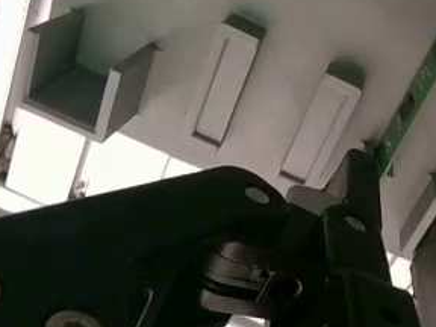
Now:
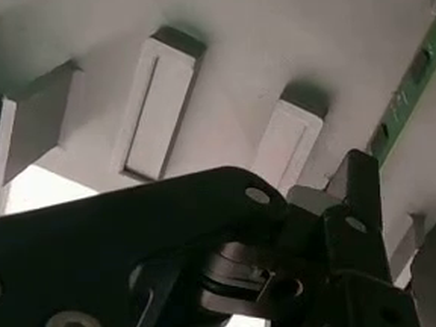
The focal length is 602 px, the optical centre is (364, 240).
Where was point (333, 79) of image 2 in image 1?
[369, 57]
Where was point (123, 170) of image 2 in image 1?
[193, 133]
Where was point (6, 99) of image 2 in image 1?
[112, 70]
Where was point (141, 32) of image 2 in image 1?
[214, 18]
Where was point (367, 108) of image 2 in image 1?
[395, 81]
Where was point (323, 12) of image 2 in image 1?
[362, 3]
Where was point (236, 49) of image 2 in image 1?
[290, 32]
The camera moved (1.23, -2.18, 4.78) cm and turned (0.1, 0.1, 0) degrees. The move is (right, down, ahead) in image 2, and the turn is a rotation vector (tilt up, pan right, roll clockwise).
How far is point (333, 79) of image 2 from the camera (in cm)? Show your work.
In image 1: (369, 57)
Lens distortion: small
Corrected for the turn = (369, 57) rotated by (-0.1, -0.1, 0) degrees = (368, 58)
Parallax in x = 368 - 333 = 35 px
Pixels from centre = 368 - 364 = 4 px
Depth = (focal length * move right - pixels from centre * move ahead) / parallax = (602 * 1.23 - 4 * 4.78) / 35 = (740.46 - 19.12) / 35 = 721.34 / 35 = 20.6 cm
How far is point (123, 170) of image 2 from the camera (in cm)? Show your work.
In image 1: (193, 133)
Lens distortion: small
Corrected for the turn = (193, 133) rotated by (-0.1, -0.1, 0) degrees = (192, 134)
Parallax in x = 192 - 123 = 69 px
Pixels from centre = 192 - 364 = -172 px
Depth = (focal length * move right - pixels from centre * move ahead) / parallax = (602 * 1.23 - (-172) * 4.78) / 69 = (740.46 - (-822.16)) / 69 = 1562.62 / 69 = 22.6 cm
